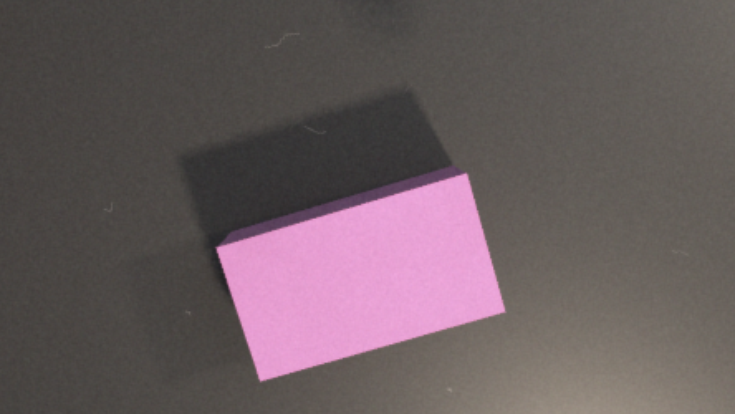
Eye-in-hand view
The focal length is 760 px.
The point at column 4, row 386 and the block located at column 361, row 272 sit about 12.2 cm from each other.
The Euclidean distance from the point at column 287, row 332 to the point at column 47, row 298 measures 8.1 cm.
Seen from the camera, the block located at column 361, row 272 lies at a depth of 20.4 cm.
Along the camera's viewing axis, the point at column 4, row 386 is 23.3 cm out.
